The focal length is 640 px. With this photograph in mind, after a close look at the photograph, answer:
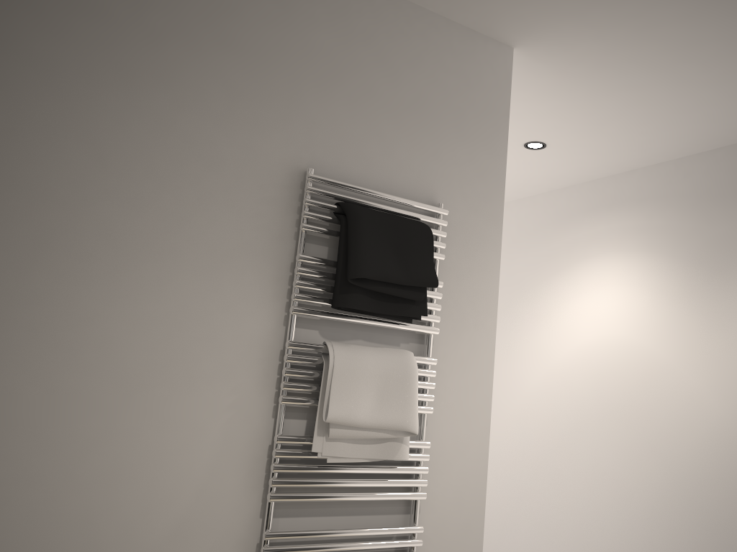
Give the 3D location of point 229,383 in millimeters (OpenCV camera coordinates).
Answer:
(-345, 318, 1580)

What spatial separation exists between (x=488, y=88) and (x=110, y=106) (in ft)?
3.96

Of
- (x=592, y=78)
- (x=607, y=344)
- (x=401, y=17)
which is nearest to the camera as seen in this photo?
(x=401, y=17)

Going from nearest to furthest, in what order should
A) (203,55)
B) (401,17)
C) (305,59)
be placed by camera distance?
(203,55), (305,59), (401,17)

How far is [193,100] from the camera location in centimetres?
161

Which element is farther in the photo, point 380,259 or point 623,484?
point 623,484

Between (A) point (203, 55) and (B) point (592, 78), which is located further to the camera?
(B) point (592, 78)

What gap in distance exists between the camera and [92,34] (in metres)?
1.50

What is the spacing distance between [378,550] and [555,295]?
86.0 inches

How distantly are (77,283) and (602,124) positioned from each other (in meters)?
2.24

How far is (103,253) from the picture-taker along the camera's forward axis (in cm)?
146

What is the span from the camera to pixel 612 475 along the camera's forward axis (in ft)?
10.1

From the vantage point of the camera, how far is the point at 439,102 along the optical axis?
2021 millimetres

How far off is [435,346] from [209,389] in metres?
0.69

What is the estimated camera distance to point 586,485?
10.4 ft

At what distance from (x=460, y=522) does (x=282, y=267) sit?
36.8 inches

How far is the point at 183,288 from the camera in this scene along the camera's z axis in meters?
1.55

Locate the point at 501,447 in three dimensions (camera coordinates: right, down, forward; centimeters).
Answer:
(78, 113, 374)

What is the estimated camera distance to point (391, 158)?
1.90 meters

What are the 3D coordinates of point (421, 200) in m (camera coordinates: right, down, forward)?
(0.16, -0.17, 1.94)

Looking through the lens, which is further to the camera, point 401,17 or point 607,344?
point 607,344

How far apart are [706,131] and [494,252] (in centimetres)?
134

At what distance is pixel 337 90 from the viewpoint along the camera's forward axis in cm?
183
